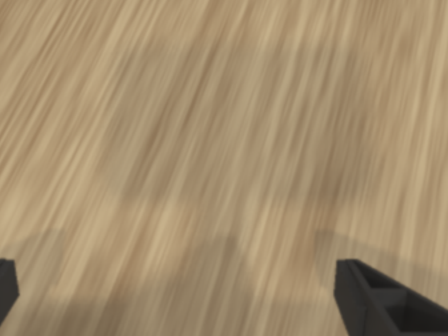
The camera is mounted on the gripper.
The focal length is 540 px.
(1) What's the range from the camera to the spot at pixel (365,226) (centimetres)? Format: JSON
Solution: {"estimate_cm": 18.2}
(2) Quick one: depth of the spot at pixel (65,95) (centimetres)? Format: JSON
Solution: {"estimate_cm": 20.8}
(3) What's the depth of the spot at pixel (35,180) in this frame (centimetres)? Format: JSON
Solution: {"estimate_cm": 19.1}
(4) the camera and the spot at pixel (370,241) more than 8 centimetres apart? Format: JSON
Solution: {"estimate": true}
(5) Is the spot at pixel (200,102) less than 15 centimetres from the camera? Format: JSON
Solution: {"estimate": false}
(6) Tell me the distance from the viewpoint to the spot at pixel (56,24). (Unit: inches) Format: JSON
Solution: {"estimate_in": 8.8}
